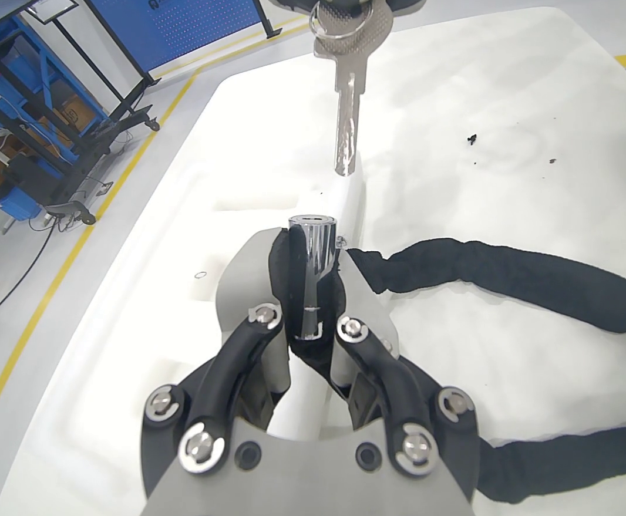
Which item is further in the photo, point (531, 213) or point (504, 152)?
point (504, 152)

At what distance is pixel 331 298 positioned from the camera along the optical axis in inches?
4.20

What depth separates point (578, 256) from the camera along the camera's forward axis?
193 millimetres

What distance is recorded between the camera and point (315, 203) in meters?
0.248

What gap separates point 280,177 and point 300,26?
3.012 m

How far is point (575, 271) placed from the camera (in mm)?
174

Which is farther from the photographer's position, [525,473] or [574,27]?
[574,27]

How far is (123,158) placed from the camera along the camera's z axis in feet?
7.124

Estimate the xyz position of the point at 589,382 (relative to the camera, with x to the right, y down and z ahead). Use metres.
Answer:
(0.161, 0.072, 0.152)

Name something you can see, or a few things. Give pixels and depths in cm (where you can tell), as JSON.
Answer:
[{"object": "keyhole", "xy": [314, 217]}, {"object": "split ring", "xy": [333, 23]}, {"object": "key", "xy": [345, 119], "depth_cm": 9.9}]

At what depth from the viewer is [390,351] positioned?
0.085 m

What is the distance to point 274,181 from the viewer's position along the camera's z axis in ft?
0.936

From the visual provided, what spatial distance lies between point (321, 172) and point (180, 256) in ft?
0.512

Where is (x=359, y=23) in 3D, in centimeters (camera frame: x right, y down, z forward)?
(1.5, -7.5, 8.7)

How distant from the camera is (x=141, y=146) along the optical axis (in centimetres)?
217.5

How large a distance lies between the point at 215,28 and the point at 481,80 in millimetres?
3284

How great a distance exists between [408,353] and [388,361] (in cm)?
12.6

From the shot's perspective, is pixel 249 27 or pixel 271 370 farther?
pixel 249 27
